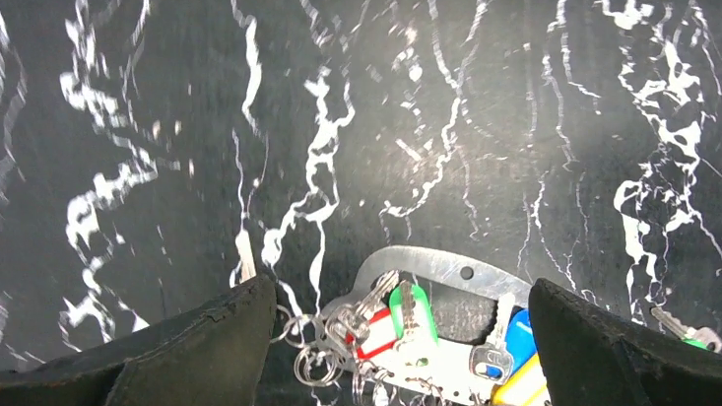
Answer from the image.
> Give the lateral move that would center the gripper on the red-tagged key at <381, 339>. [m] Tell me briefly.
Should be 0.012 m to the left.
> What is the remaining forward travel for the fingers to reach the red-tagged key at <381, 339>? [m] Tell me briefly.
The red-tagged key at <381, 339> is 0.030 m ahead.
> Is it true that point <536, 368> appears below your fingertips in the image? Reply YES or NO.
YES.
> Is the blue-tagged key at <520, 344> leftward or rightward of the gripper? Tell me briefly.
Right, I think.
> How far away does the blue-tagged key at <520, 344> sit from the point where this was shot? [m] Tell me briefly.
0.250 m.
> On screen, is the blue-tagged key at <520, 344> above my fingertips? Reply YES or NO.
NO.
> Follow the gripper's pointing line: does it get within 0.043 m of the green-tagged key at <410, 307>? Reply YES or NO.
NO
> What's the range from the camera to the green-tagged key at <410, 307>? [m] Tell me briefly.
About 0.246 m.
